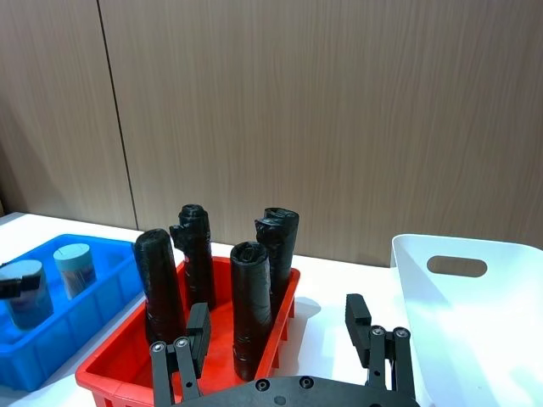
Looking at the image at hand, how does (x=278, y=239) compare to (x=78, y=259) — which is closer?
(x=278, y=239)

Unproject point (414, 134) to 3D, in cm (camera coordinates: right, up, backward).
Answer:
(21.9, 10.6, -50.5)

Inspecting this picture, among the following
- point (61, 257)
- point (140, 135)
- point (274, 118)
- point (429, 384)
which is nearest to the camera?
point (429, 384)

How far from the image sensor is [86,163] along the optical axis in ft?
2.38

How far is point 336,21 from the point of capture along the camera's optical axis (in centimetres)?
48.5

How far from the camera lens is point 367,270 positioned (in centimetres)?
59.9

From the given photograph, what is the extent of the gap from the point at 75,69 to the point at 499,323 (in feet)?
2.76

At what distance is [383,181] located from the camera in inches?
21.54

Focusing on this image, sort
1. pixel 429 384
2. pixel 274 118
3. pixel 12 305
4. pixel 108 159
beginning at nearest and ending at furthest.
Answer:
pixel 429 384
pixel 12 305
pixel 274 118
pixel 108 159

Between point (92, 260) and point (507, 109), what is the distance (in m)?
0.64

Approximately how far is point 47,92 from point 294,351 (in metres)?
0.70

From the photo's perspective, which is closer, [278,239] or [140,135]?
[278,239]

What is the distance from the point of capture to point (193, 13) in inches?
21.57

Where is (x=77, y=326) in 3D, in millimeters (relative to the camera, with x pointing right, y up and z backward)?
(-242, -155, -416)

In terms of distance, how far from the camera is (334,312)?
0.50 meters

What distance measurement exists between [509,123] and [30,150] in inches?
36.70

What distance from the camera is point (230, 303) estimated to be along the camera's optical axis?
1.661ft

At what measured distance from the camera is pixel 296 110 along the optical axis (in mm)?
551

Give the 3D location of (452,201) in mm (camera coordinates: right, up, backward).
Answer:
(288, 4, -524)

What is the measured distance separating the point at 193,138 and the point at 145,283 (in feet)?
1.10

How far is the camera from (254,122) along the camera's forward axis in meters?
0.58

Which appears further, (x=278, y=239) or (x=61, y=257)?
(x=61, y=257)

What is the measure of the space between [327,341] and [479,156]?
1.138 ft
